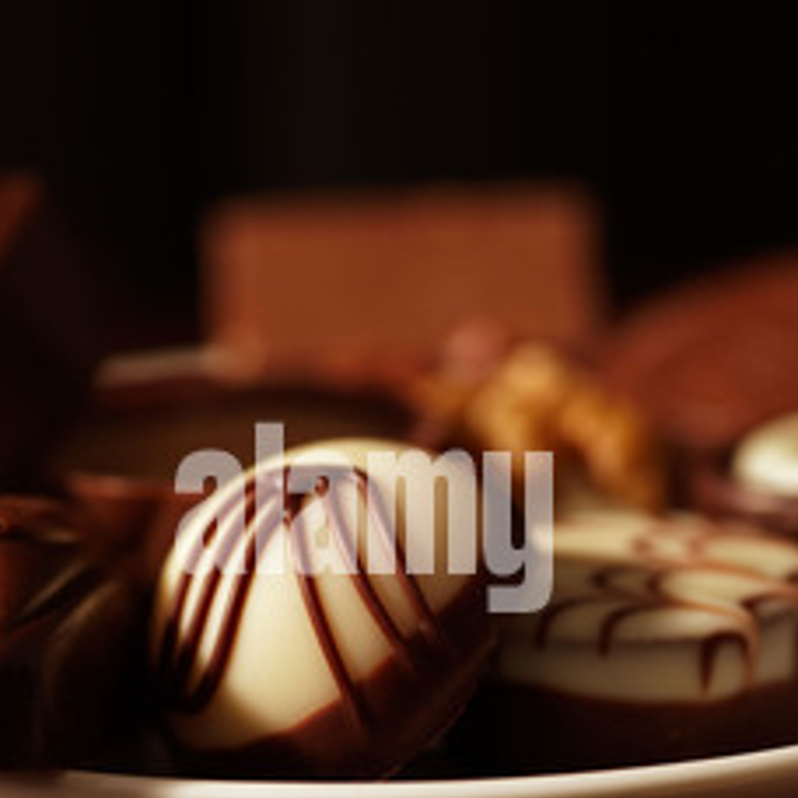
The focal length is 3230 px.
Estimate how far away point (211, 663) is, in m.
0.232
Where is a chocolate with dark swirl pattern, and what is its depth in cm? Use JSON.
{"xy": [656, 649], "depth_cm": 23.5}
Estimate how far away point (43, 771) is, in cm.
22.6
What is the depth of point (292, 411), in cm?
28.9
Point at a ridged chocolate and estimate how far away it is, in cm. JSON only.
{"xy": [309, 628], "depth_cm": 22.9}
